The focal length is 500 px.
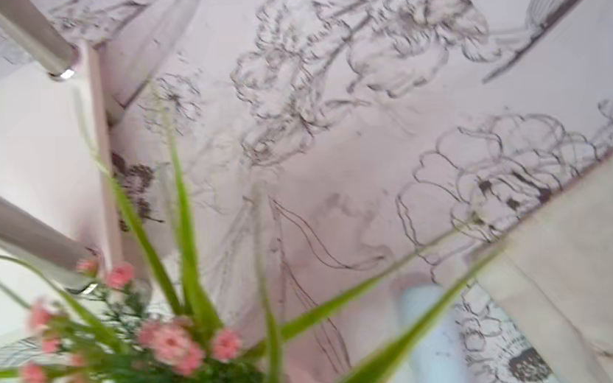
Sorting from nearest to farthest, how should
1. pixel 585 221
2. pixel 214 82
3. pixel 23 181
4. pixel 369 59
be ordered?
pixel 585 221 < pixel 23 181 < pixel 369 59 < pixel 214 82

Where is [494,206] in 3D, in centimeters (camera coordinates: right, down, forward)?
(10.1, 0.9, 30.8)

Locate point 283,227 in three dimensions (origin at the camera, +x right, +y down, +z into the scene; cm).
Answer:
(-1.8, 2.3, 33.1)

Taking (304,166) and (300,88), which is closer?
(304,166)

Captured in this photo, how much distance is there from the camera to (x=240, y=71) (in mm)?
390

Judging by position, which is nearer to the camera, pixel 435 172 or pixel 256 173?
pixel 435 172

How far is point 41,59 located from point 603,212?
35.3 cm

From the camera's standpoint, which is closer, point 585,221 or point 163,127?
point 585,221

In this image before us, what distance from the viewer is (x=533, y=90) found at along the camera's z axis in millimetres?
331

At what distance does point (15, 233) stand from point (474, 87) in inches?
11.04

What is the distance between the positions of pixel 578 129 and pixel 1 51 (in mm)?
513

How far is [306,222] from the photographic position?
0.329 meters

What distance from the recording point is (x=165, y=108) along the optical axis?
394mm

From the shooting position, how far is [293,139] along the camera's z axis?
35.5 centimetres

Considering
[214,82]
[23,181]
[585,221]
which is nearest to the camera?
[585,221]

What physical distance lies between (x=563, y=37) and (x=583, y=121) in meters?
0.055

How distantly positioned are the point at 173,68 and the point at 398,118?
0.187 metres

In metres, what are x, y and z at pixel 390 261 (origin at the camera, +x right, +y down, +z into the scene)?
(0.046, 0.039, 0.308)

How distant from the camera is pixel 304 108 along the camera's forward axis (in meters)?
0.362

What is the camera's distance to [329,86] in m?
0.366

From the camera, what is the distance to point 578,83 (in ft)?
1.071

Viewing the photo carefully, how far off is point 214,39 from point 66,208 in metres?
0.185

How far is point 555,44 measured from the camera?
0.339 meters
